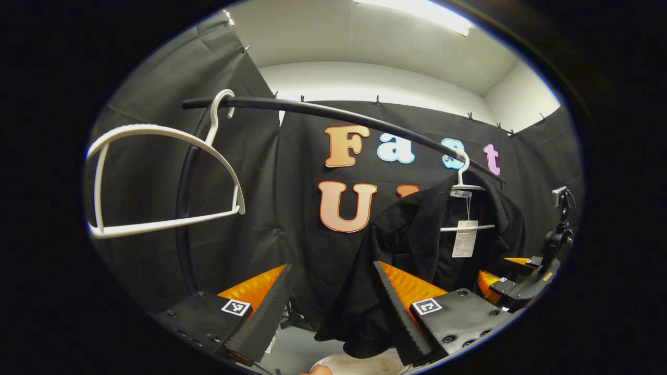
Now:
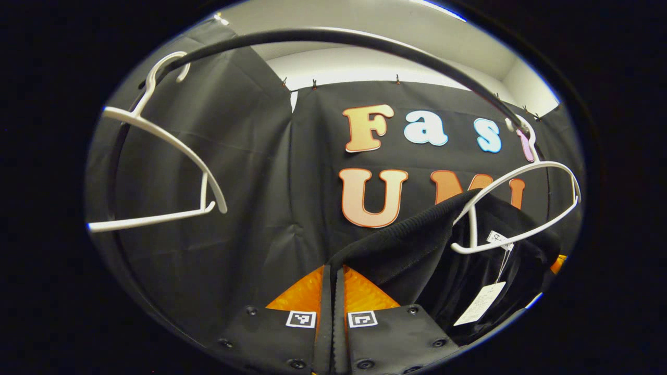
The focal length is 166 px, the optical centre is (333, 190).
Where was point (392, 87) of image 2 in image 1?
[371, 107]
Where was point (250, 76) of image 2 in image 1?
[248, 90]
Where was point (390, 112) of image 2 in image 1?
[366, 132]
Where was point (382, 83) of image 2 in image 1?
[363, 103]
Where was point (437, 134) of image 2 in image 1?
[405, 153]
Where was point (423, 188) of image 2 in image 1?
[390, 200]
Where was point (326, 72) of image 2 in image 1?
[314, 87]
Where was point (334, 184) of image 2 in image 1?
[314, 194]
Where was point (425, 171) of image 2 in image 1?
[393, 185]
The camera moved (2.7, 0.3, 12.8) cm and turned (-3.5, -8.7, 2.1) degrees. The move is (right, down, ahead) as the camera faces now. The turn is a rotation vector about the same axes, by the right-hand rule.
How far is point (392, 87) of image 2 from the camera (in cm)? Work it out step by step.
Same point in image 1: (371, 107)
Lens distortion: too large to triangulate
Estimated depth ≈ 83.9 cm
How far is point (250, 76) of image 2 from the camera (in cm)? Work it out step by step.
Same point in image 1: (248, 90)
Lens distortion: too large to triangulate
Estimated depth ≈ 56.3 cm
